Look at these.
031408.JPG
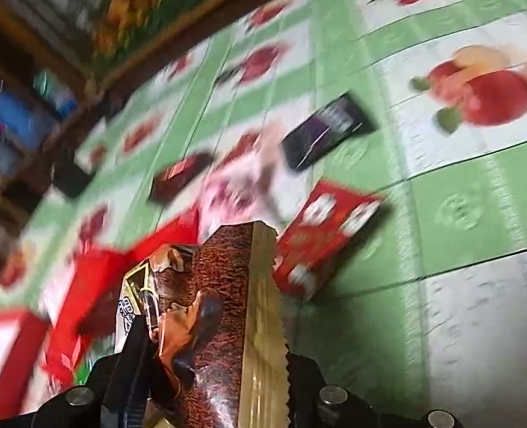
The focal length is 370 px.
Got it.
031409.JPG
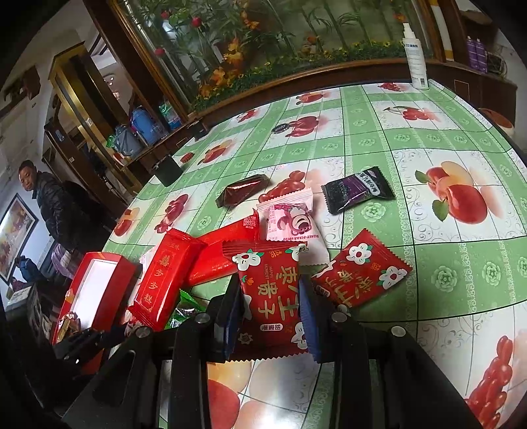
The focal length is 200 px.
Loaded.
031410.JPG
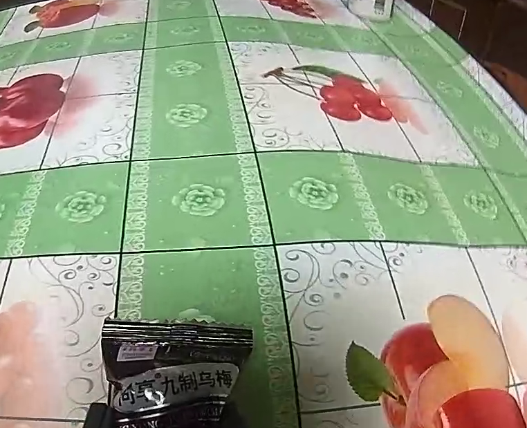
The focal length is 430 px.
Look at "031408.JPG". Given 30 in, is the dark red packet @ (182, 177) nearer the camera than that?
Yep.
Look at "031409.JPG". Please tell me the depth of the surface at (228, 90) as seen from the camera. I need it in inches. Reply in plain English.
Seen from the camera, the surface at (228, 90) lies at a depth of 43.4 in.
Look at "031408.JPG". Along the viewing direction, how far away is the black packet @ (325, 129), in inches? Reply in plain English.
Measured from the camera, the black packet @ (325, 129) is 9.0 in away.
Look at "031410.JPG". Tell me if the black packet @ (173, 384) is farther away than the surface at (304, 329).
Nope.
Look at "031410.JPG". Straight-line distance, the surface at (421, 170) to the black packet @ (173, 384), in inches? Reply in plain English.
The direct distance between the surface at (421, 170) and the black packet @ (173, 384) works out to 6.8 in.
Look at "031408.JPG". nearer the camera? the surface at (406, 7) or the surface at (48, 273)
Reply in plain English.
Looking at the surface at (406, 7) and the surface at (48, 273), what sits nearer the lens is the surface at (406, 7).
